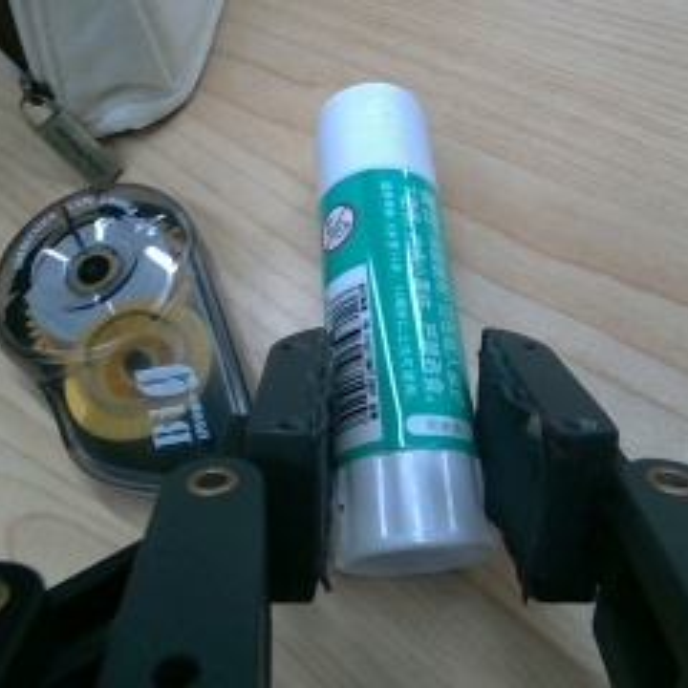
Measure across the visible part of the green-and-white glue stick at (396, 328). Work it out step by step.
Real span: about 2.1 cm
Edges: (328, 331), (459, 326)
Span in pixels = sqrt((459 - 328)^2 + (331 - 326)^2) = 131 px
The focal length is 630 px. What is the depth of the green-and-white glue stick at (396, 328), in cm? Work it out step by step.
Depth = focal length * real span / span in pixels = 630 * 2.1 / 131 = 10.1 cm
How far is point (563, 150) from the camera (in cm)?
14.7
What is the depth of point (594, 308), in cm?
12.6
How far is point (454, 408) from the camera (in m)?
0.089
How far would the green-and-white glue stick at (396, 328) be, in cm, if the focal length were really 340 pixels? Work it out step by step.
Depth = focal length * real span / span in pixels = 340 * 2.1 / 131 = 5.5 cm
